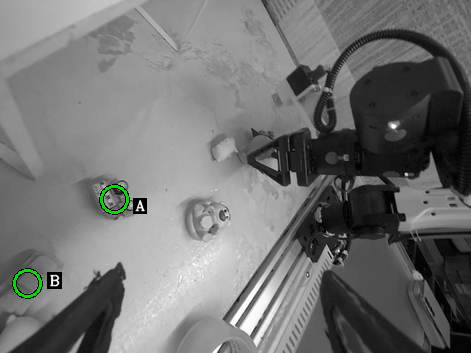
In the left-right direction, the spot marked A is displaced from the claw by 119 millimeters left.
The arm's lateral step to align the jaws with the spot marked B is 160 millimeters left.
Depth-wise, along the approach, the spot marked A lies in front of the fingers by 127 millimeters.
